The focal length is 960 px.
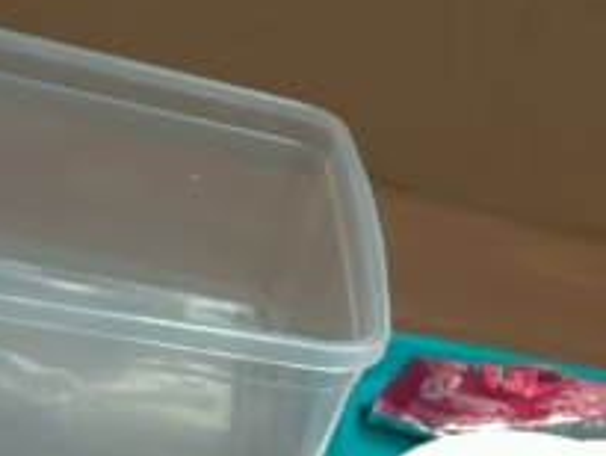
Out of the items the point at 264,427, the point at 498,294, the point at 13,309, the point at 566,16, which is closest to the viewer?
the point at 13,309

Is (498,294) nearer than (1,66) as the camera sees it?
No

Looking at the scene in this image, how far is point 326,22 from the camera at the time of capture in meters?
0.586

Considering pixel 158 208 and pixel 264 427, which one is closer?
pixel 264 427

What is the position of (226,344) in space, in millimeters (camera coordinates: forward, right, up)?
(248, -19, -30)

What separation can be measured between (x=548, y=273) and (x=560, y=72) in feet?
0.416

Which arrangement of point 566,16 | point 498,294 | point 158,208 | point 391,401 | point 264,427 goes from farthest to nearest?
point 566,16 → point 498,294 → point 158,208 → point 391,401 → point 264,427

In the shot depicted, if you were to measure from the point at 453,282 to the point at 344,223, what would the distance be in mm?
219

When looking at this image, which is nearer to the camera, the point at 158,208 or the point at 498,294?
the point at 158,208

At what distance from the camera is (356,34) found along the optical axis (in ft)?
1.935

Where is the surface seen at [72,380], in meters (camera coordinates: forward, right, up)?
(0.253, -0.058, -0.040)

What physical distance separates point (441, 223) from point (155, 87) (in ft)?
0.843

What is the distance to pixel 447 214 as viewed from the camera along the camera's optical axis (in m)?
0.617

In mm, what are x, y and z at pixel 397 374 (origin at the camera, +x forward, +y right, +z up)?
(400, 40, -62)

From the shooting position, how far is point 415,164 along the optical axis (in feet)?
2.054

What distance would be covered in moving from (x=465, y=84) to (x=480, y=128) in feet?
0.102

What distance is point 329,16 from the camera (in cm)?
58.6

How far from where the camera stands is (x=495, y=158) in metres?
0.624

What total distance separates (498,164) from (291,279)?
0.259 metres

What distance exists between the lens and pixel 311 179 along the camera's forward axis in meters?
0.407

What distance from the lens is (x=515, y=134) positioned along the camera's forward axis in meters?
0.616

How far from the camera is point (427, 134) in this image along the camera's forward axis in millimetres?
617

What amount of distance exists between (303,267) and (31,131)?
0.122 meters
